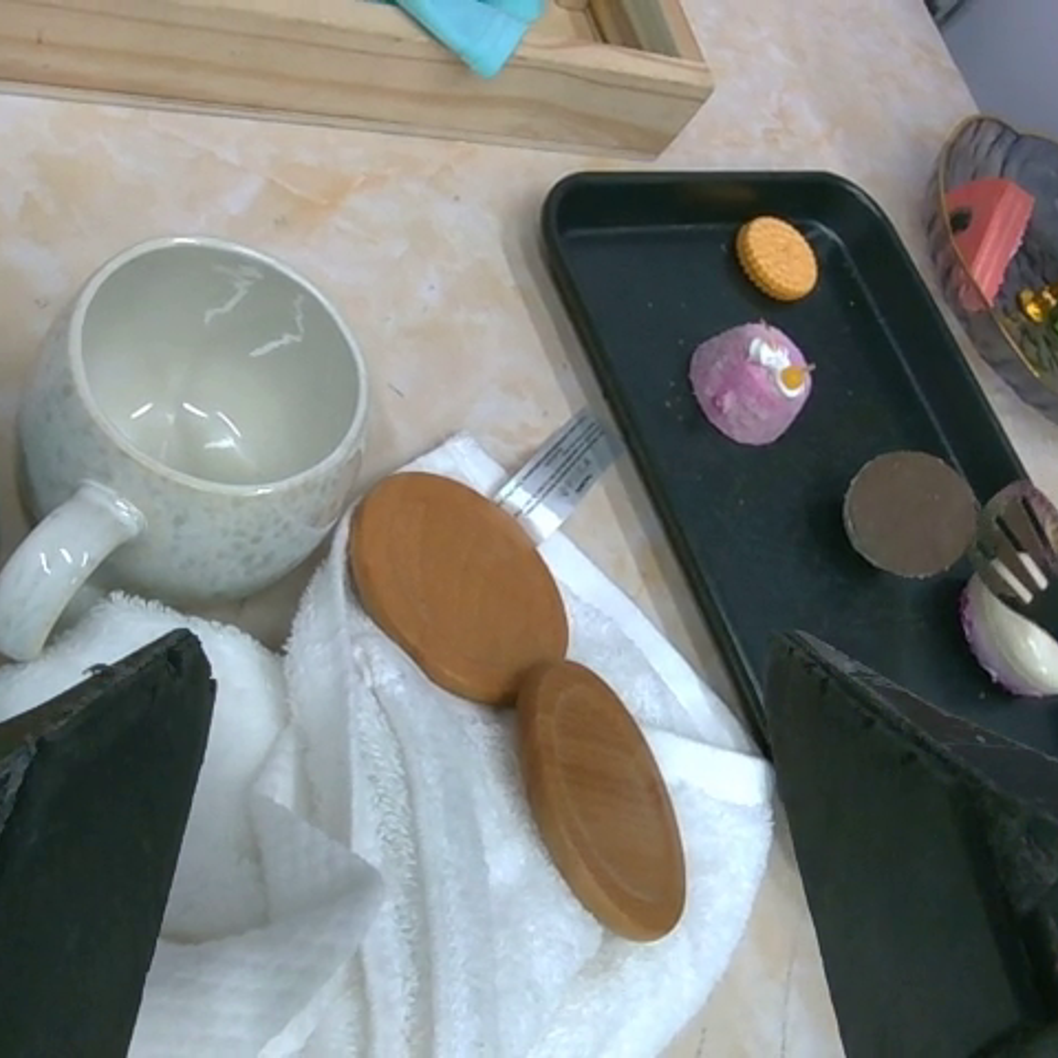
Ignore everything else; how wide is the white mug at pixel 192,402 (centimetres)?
8.8 cm
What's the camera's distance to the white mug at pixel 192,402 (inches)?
12.5 in
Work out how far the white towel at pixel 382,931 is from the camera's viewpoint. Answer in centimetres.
21.0 cm
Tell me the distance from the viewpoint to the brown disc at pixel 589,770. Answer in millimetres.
294 mm
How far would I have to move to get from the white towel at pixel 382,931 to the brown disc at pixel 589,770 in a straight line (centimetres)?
10.1 cm
